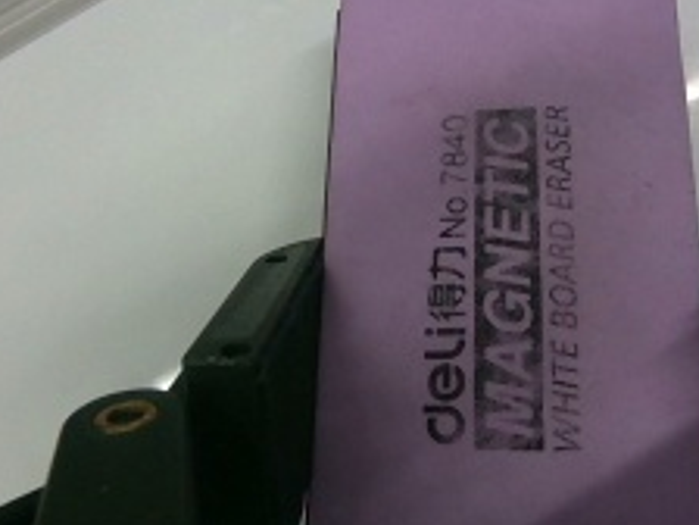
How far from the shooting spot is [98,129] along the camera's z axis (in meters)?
0.15

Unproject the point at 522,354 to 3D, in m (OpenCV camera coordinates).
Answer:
(0.020, 0.011, 0.077)

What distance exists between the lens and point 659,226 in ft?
0.25

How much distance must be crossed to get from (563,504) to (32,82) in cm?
14.0

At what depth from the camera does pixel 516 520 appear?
73 millimetres

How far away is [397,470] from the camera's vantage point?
0.08m

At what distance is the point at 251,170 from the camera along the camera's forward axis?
0.14 meters

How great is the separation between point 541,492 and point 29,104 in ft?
0.44

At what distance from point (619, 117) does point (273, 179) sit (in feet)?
0.23

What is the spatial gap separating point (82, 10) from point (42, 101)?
0.02m

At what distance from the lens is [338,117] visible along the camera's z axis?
92 millimetres

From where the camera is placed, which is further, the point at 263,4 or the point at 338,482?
the point at 263,4

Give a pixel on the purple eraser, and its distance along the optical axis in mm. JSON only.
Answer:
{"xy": [513, 254], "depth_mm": 81}

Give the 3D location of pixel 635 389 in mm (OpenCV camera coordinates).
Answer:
(33, 14, 73)

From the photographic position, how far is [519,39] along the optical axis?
8.8 centimetres

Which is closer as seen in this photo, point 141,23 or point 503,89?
point 503,89

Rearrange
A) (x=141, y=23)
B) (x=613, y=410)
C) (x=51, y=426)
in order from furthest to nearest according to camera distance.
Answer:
(x=141, y=23) > (x=51, y=426) > (x=613, y=410)

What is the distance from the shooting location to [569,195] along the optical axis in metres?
0.08
